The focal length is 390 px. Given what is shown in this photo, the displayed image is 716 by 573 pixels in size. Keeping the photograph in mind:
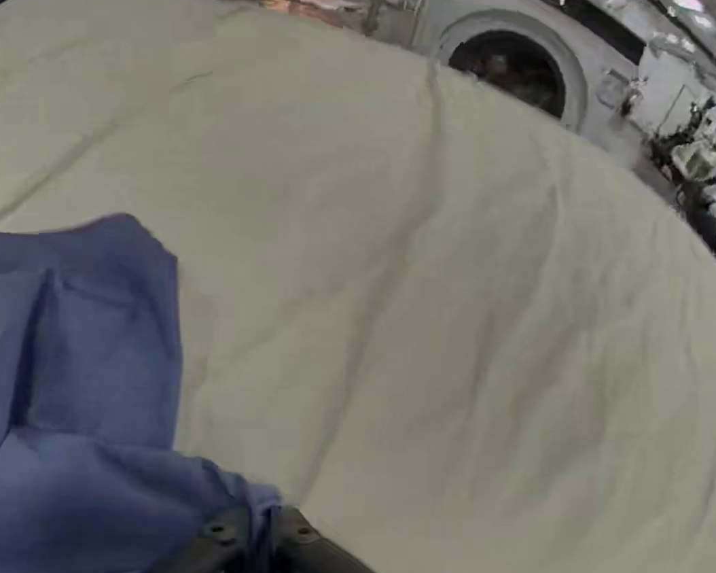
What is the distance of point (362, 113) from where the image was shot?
0.29 m

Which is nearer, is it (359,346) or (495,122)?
(359,346)

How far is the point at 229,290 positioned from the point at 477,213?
16.9cm

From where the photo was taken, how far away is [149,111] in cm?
21.9

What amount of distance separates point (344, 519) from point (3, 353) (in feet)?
0.41

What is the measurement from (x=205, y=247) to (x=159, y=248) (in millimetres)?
20

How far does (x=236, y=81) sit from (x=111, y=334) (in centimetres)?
24.9

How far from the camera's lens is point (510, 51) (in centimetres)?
92.0

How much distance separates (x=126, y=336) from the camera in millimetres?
108

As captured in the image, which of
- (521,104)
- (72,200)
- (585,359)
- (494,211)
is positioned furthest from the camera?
(521,104)

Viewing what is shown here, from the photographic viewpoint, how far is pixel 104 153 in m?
0.18

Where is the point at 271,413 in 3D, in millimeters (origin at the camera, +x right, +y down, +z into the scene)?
(-29, 43, 124)

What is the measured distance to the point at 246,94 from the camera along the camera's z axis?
26.3cm

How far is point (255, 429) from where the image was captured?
119 mm

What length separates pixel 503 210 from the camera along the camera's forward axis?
0.26m

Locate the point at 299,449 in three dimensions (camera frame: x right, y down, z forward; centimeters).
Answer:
(-1.8, 5.4, 12.0)

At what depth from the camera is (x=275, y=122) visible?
24.4cm

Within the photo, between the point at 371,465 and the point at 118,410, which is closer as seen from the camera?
the point at 118,410

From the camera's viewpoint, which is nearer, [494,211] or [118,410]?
[118,410]

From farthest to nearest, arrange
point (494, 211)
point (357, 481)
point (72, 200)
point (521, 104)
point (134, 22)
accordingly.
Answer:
point (521, 104)
point (134, 22)
point (494, 211)
point (72, 200)
point (357, 481)

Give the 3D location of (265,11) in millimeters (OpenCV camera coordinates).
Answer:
(-109, -421, 488)

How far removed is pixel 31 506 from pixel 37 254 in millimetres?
94

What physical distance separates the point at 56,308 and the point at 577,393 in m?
0.24
